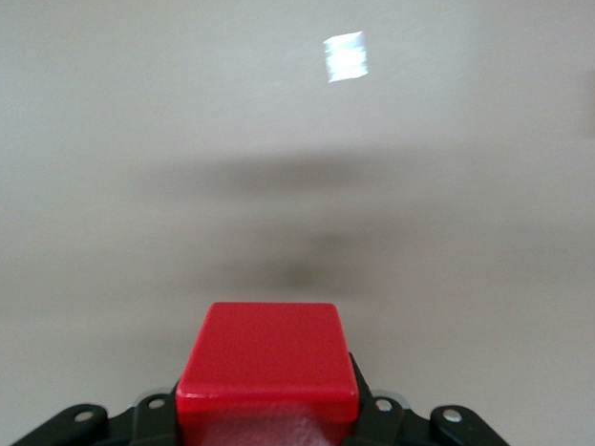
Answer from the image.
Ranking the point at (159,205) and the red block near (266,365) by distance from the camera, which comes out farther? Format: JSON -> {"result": "point at (159,205)"}
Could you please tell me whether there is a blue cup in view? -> No, there is no blue cup in view.
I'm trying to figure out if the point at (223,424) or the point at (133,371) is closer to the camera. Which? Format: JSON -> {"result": "point at (223,424)"}
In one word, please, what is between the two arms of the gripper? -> Block
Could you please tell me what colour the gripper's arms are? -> The gripper's arms are black.
